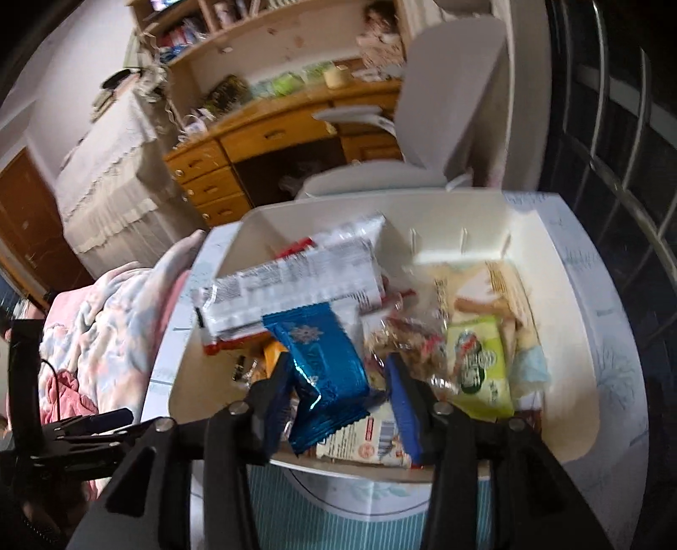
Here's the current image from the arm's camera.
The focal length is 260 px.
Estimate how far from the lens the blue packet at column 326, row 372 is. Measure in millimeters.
approximately 98 mm
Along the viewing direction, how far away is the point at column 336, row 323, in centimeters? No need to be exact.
approximately 12 cm
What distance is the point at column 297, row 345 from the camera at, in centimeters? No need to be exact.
approximately 11 cm
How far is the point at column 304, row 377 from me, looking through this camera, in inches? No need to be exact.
approximately 4 in
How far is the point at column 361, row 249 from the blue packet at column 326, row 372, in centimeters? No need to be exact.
approximately 13 cm
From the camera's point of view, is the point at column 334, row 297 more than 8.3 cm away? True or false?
true
